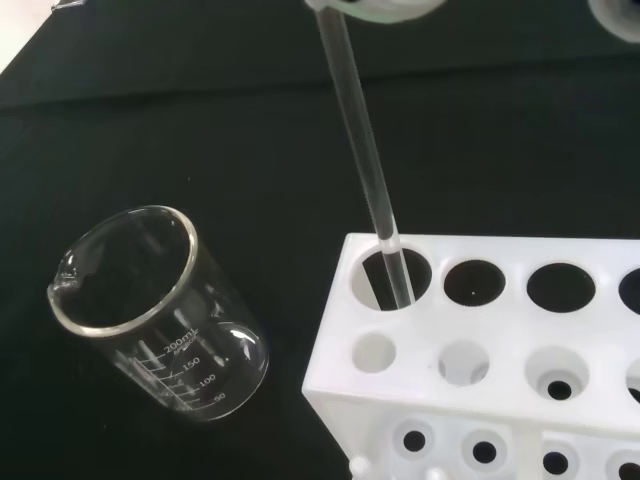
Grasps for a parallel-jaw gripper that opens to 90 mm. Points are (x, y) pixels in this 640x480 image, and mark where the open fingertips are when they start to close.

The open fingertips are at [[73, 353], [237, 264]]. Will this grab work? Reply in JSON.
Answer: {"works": true}

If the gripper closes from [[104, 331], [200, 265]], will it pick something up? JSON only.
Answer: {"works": false, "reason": "too_narrow"}

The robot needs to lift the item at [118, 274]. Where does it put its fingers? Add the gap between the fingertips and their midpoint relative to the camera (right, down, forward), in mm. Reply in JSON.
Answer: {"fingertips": [[74, 369], [229, 240]], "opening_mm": 90, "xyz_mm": [-78, 29, 286]}

